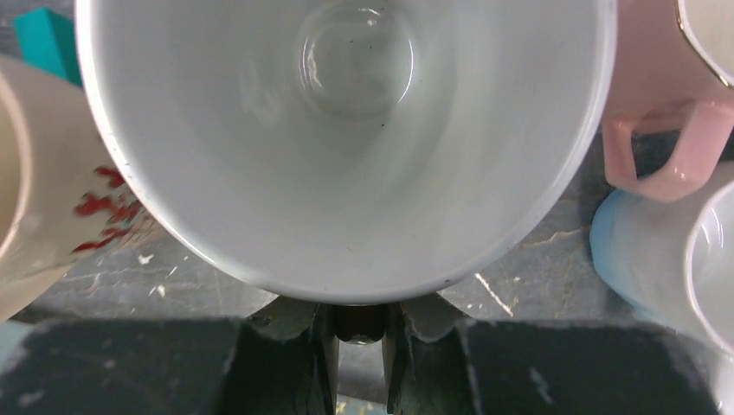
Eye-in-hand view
The camera sees the spot at pixel (90, 239) at a depth of 16 centimetres.
The camera sees the spot at pixel (485, 119) at a depth of 11 centimetres.
Of the spot at pixel (617, 367) and the spot at pixel (438, 44), the one farther from the camera is the spot at pixel (438, 44).
Of the spot at pixel (198, 76) and the spot at pixel (705, 237), the one with the larger depth is the spot at pixel (705, 237).
Along the camera's viewing axis, the spot at pixel (249, 120) is 11 centimetres out.
In the real scene, the spot at pixel (438, 44) and the spot at pixel (198, 76) are separated by 8 centimetres, point to point.
The straight-line distance between the spot at pixel (485, 119) and the spot at pixel (617, 367) is 8 centimetres.
